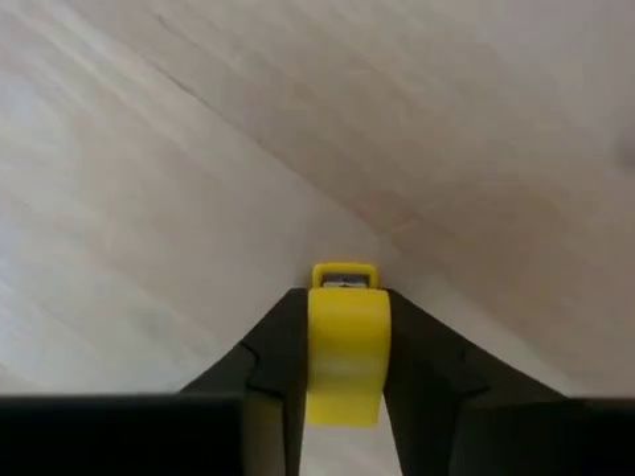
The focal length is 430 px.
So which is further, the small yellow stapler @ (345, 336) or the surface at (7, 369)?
It's the surface at (7, 369).
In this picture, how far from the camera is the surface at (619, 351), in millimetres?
112 millimetres.
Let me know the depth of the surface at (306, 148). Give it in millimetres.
About 99 millimetres from the camera.
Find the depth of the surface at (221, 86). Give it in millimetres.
About 96 millimetres.
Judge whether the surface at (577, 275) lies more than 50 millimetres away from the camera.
yep
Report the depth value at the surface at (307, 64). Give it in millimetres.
The surface at (307, 64) sits about 94 millimetres away.
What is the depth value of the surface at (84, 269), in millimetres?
The depth is 109 millimetres.
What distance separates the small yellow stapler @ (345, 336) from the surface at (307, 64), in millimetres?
~59 millimetres
